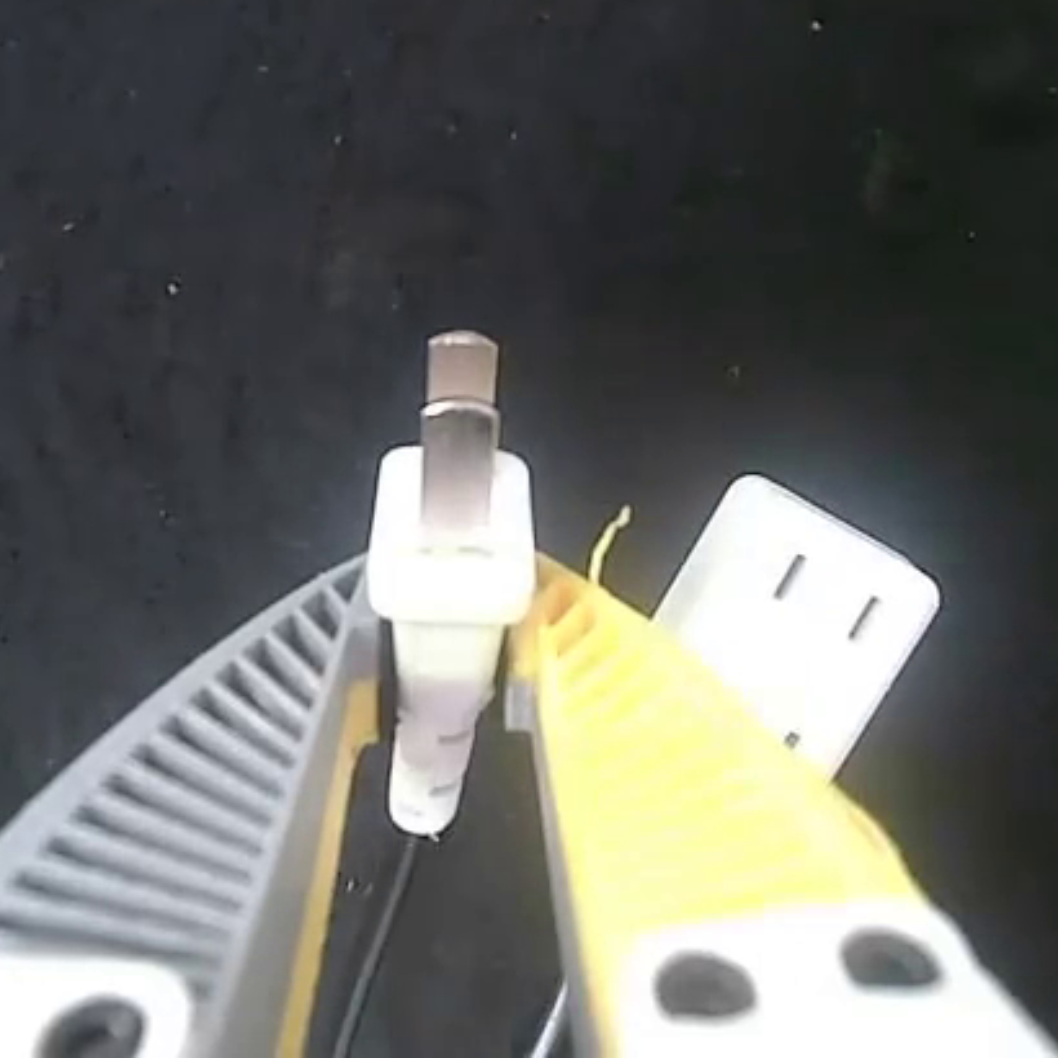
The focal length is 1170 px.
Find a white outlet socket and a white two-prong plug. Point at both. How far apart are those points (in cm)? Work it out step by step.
White outlet socket: at (796, 610), depth ≈ 16.3 cm
White two-prong plug: at (450, 548), depth ≈ 11.4 cm
Gap across the image ≈ 4.7 cm
Depth gap = 16.3 − 11.4 = 4.9 cm
Distance = √(gap across the image² + depth gap²) = √(4.7² + 4.9²) = 6.8 cm
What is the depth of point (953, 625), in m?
0.184
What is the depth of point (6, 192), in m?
0.178
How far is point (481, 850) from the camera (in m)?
0.180
